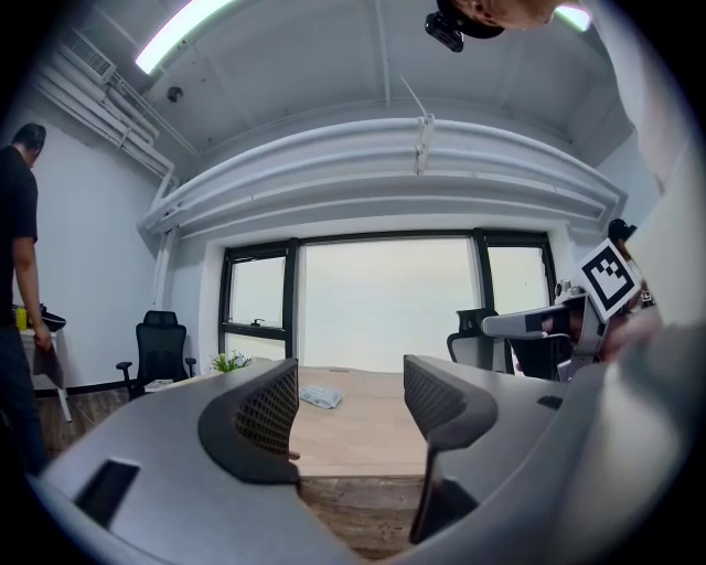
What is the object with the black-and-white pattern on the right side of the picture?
It is a square marker tag with a black-and-white pattern, attached to a gripper device.

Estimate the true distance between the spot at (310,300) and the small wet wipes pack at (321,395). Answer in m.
0.97 m

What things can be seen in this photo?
Gripper jaws, a table, a small pack, a plant, office chairs, windows, pipes, ceiling lights and people.

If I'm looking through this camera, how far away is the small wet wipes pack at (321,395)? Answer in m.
0.60 m

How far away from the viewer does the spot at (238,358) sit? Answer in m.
0.67 m

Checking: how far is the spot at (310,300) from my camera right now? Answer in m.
1.49 m

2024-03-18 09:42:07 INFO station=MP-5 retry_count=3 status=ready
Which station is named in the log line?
MP-5

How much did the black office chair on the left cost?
I can't tell the chair's price from the photo.

